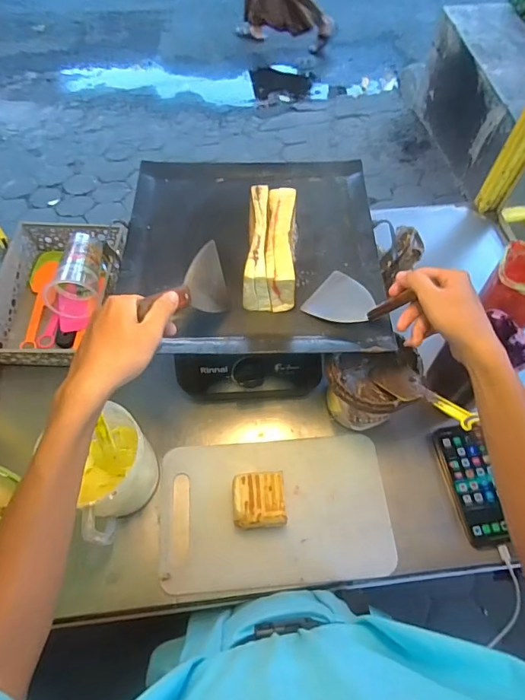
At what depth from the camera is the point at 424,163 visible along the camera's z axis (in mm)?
2247

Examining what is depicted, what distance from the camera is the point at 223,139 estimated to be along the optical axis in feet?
7.940

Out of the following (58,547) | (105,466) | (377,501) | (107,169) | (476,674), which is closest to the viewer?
(476,674)

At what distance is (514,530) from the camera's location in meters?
0.415

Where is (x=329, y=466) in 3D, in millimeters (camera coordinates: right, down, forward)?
(102, 176, 649)

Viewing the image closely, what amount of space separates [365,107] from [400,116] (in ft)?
0.635

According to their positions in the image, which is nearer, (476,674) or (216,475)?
(476,674)

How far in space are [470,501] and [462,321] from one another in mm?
319

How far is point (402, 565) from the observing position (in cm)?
57.6

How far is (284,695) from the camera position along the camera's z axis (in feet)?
0.899

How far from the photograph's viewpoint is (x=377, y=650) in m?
0.319

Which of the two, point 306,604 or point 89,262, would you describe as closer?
point 306,604

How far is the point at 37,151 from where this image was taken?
7.792 feet

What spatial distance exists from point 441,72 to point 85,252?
7.139 feet

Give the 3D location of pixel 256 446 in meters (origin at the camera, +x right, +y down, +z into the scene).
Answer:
(-0.010, 0.146, 0.652)

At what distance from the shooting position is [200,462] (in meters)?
0.643

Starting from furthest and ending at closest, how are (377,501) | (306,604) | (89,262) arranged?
1. (89,262)
2. (377,501)
3. (306,604)

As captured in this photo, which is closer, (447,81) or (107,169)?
(447,81)

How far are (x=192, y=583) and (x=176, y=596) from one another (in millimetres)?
25

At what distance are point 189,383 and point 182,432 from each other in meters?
0.079

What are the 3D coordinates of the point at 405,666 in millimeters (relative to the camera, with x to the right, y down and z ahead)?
(96, 214, 290)

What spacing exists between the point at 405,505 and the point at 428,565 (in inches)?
3.12

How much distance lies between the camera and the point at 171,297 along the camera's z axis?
440 mm
